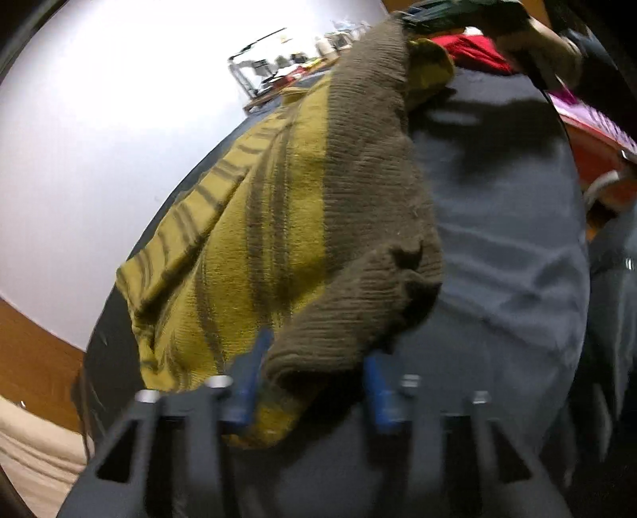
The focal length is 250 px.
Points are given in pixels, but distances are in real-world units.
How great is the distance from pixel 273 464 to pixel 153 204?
176.8 cm

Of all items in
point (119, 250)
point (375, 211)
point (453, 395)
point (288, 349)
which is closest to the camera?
point (453, 395)

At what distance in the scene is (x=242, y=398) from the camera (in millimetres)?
72

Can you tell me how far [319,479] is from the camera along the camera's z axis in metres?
0.10

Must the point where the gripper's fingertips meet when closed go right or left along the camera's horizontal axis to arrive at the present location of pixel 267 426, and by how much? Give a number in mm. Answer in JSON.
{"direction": "left", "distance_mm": 21}

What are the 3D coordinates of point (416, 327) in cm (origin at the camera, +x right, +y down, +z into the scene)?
(6.0, 3.1, 13.1)

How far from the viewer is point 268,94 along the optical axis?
58.12 inches

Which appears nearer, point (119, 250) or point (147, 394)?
point (147, 394)

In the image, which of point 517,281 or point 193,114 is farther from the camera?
point 193,114

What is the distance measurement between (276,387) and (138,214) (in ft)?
5.78

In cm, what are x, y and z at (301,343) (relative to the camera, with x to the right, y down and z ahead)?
(-0.4, 2.7, 9.2)

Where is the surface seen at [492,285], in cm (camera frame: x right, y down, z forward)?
(11.0, 0.7, 12.0)

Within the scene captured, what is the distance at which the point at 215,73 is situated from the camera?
1291 millimetres

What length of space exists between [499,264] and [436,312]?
55 millimetres

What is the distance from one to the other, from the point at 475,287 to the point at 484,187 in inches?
3.65

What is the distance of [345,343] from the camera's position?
0.305 feet

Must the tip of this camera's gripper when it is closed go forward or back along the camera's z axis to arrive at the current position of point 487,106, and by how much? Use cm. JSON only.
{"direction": "forward", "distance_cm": 6.5}

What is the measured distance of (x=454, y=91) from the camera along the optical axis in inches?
9.61

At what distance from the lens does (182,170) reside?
1.46 meters

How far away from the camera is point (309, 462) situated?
0.11 m

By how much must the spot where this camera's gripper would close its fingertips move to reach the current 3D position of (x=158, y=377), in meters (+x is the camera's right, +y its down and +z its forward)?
(-0.154, 0.070, 0.064)

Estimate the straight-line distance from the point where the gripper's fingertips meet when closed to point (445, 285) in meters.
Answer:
0.09

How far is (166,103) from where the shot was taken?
1.17 m

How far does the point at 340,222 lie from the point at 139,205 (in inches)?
68.84

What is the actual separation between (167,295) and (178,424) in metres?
0.25

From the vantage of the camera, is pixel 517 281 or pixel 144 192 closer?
pixel 517 281

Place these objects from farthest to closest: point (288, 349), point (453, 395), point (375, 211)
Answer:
point (375, 211) → point (288, 349) → point (453, 395)
